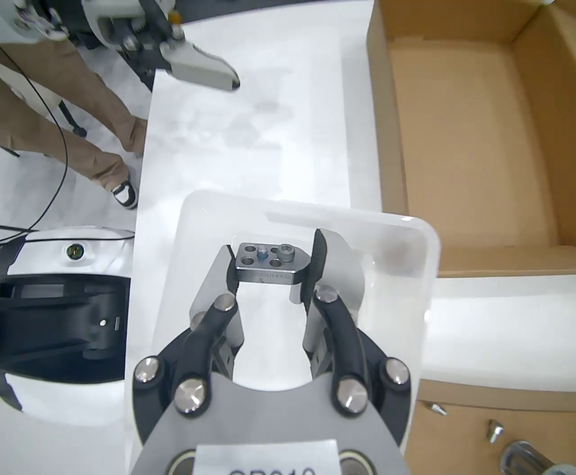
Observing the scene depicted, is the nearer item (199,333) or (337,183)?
(199,333)

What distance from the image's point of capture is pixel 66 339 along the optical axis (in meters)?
0.561

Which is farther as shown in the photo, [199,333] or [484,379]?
[484,379]

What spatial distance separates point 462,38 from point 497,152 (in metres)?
0.161

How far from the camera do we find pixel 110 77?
106.3 centimetres

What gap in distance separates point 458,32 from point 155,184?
451mm

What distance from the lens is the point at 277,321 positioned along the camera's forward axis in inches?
9.74

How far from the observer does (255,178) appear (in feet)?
0.912

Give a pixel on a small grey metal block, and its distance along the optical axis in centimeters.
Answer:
(270, 264), 11.8 centimeters

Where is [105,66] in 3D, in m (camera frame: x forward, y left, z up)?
(1.079, 0.966, 0.916)

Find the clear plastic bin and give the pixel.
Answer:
(422, 253)

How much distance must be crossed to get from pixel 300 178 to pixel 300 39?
0.220m

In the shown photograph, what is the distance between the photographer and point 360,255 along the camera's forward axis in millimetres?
239

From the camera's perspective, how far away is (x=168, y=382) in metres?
0.065

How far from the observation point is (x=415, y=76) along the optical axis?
0.869 feet

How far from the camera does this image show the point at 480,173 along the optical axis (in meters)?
0.241

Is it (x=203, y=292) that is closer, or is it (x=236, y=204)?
(x=203, y=292)

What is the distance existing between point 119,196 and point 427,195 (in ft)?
3.366

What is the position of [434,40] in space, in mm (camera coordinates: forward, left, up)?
(258, -202, 257)
